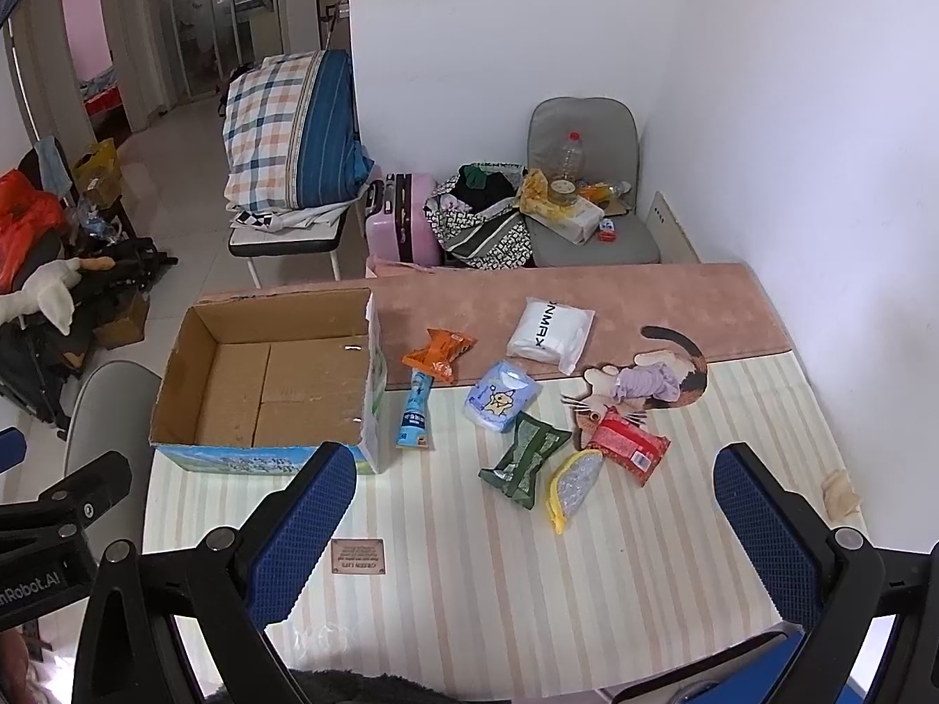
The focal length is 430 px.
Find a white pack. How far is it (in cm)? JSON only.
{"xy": [550, 333], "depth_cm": 66.7}
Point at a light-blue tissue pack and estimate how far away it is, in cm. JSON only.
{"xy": [501, 397], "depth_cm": 61.0}
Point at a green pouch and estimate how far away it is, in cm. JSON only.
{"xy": [524, 460], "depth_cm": 54.2}
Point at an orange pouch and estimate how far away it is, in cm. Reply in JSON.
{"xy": [435, 354], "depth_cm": 64.1}
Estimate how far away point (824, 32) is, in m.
0.503
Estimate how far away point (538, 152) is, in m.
1.351
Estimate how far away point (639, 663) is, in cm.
39.4
